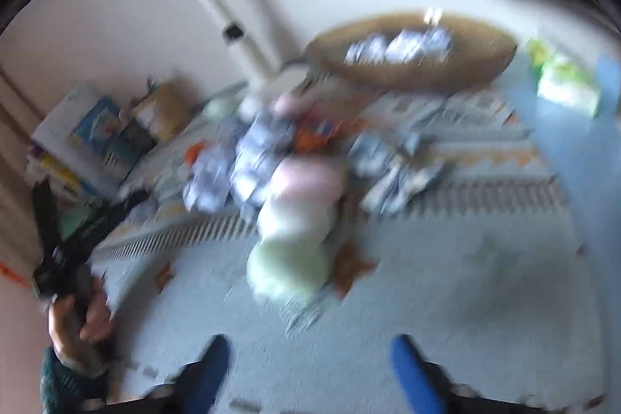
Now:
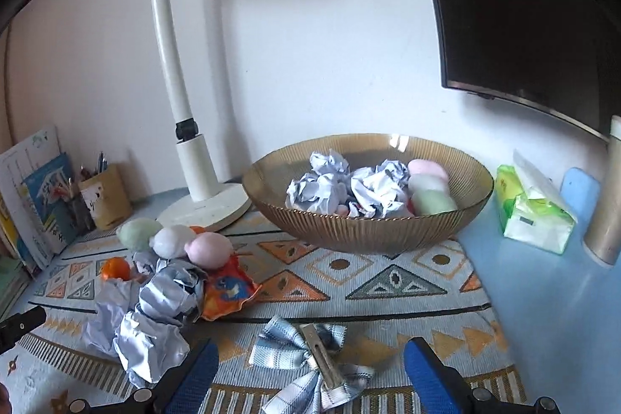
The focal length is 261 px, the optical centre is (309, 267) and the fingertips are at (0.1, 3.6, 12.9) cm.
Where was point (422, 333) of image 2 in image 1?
[475, 150]
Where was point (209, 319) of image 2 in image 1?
[302, 153]
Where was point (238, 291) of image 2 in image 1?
[322, 129]
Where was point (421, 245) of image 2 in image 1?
[466, 89]
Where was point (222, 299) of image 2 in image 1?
[310, 137]
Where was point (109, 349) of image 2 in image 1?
[214, 200]
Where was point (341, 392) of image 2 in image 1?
[420, 182]
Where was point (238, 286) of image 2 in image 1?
[323, 125]
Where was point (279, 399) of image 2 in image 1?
[372, 193]
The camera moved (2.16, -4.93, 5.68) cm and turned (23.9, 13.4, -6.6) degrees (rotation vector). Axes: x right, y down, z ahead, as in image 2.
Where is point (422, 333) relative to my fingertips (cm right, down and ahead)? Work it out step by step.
Match in image 1: (475, 150)
Lens distortion: too large to triangulate
Depth by eye ≈ 17.1 cm
Right of the camera ≈ 8.1 cm
Down from the camera ≈ 4.7 cm
From the fingertips = (right, down, depth) − fingertips = (8.1, 4.7, 17.1) − (0.1, 3.6, 12.9) = (8.0, 1.1, 4.2) cm
If I closed now, would that point be between the fingertips? no
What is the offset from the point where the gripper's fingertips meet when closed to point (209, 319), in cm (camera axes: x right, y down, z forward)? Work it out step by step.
Match in image 1: (302, 153)
Lens distortion: too large to triangulate
Depth by eye ≈ 18.7 cm
Right of the camera ≈ -7.7 cm
Down from the camera ≈ 4.0 cm
From the fingertips = (right, down, depth) − fingertips = (-7.7, 4.0, 18.7) − (0.1, 3.6, 12.9) = (-7.8, 0.4, 5.8) cm
If I closed now, would that point be between the fingertips? no
